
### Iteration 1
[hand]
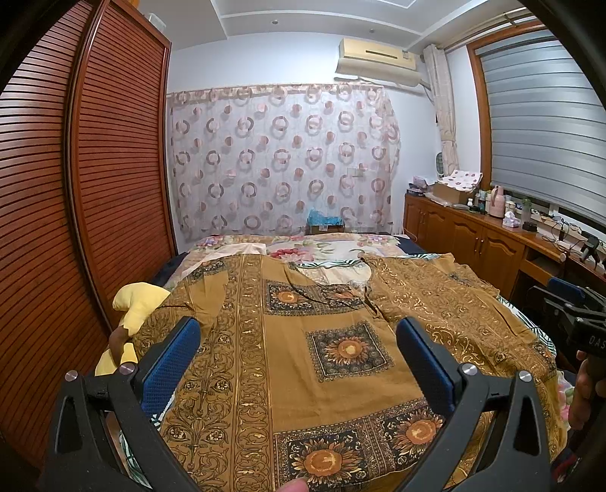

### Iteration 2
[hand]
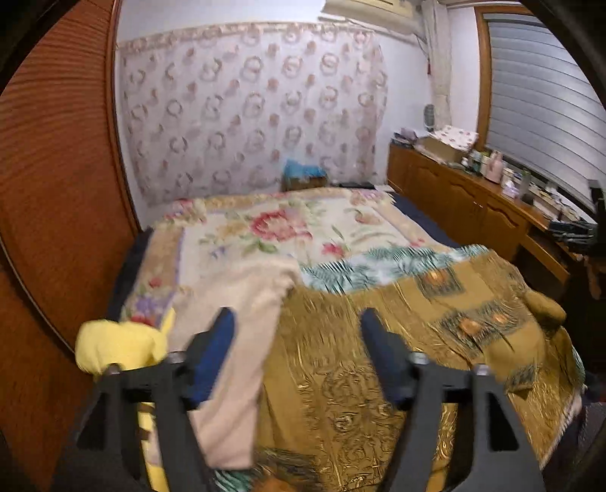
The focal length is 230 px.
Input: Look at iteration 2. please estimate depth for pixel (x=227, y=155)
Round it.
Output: 1.71 m
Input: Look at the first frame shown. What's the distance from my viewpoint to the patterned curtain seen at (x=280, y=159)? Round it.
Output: 2.03 m

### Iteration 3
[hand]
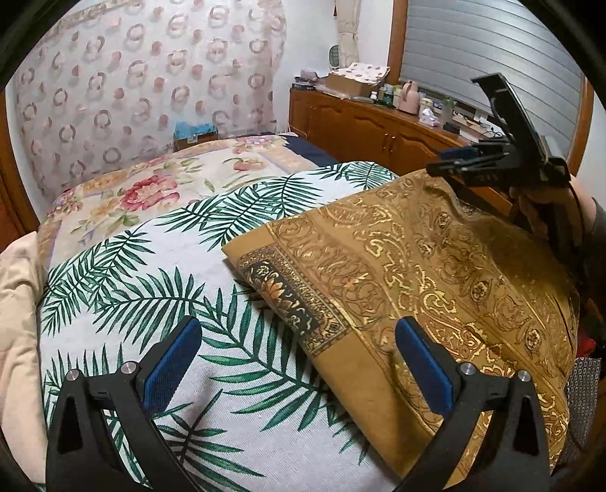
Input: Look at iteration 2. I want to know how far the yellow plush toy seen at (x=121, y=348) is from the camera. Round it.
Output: 0.27 m

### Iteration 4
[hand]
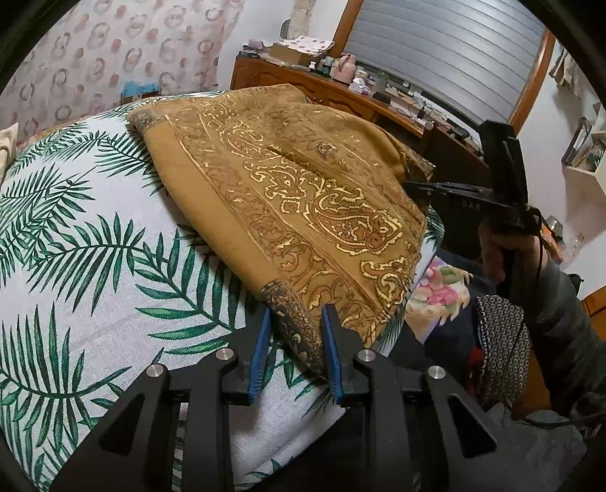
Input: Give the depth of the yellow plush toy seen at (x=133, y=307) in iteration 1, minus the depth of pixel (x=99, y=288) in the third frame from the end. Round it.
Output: -0.12 m
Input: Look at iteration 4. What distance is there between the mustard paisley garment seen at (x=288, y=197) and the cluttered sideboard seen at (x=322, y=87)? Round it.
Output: 1.43 m
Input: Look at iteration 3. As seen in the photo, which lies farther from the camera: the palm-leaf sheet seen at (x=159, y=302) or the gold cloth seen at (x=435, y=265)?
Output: the gold cloth
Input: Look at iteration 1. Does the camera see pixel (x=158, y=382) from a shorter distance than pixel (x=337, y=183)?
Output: yes
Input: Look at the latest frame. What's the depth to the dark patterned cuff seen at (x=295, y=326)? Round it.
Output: 0.11 m
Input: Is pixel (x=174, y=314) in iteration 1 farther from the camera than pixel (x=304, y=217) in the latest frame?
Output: yes
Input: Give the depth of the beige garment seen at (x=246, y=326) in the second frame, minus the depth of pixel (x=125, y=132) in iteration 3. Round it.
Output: -0.97 m
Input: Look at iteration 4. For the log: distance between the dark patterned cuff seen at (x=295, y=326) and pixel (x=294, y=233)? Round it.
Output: 0.06 m
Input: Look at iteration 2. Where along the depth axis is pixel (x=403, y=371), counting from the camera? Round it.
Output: 0.07 m
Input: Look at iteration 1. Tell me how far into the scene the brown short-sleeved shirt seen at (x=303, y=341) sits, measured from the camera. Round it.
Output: 0.31 m
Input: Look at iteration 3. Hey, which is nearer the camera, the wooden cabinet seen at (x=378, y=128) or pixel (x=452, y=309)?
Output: pixel (x=452, y=309)
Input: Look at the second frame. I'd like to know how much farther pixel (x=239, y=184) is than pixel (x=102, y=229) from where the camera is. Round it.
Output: 1.23 m
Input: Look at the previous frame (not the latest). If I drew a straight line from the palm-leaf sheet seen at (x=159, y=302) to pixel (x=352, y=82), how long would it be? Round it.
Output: 1.74 m
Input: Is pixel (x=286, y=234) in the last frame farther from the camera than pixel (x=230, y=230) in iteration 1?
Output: no
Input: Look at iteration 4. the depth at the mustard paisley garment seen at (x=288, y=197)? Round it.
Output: 0.17 m
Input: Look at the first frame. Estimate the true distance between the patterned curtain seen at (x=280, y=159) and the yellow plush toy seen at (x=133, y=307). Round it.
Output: 1.88 m
